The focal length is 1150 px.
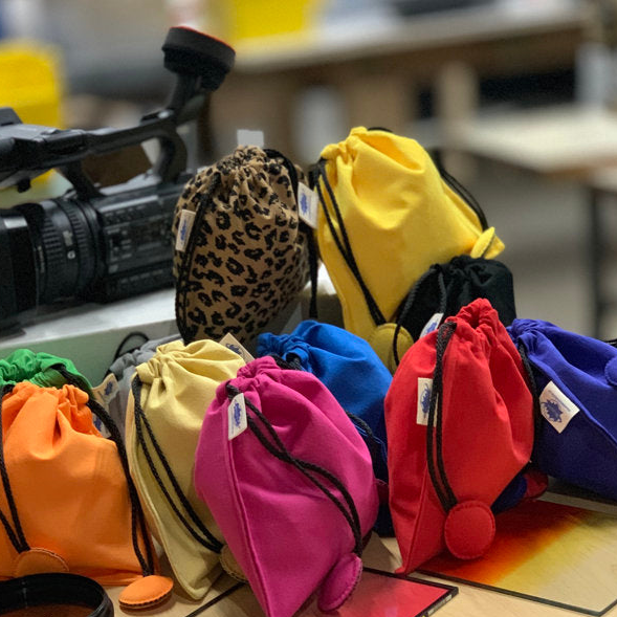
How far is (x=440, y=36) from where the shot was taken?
3.65m

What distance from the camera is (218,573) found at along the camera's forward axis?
1.02m

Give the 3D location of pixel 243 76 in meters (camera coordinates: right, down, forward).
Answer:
(-0.20, -0.72, 3.59)

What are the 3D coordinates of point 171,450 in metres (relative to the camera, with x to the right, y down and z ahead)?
(-0.12, 0.13, 1.01)

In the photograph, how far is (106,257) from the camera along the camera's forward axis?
4.39ft

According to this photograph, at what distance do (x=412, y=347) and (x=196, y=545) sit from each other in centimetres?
26

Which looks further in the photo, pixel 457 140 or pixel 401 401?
pixel 457 140

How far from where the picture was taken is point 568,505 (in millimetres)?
1095

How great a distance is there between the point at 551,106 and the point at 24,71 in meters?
2.32

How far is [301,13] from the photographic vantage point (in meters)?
3.67

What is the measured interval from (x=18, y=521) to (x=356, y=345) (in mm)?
355

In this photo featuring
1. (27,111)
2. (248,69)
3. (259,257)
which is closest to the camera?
(259,257)

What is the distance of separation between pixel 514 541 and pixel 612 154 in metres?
2.05

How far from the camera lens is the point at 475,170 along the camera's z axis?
4698mm

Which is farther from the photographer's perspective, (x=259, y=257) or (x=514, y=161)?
(x=514, y=161)

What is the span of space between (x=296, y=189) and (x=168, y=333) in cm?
23

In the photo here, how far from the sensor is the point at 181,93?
57.0 inches

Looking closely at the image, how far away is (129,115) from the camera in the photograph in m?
3.76

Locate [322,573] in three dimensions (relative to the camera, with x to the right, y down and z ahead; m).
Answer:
(0.01, 0.22, 0.95)

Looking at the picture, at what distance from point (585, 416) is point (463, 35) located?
282 centimetres

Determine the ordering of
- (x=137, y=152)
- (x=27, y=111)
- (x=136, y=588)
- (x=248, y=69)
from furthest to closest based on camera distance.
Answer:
(x=248, y=69) → (x=27, y=111) → (x=137, y=152) → (x=136, y=588)

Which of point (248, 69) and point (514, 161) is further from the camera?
point (248, 69)

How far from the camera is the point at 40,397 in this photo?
1027 mm
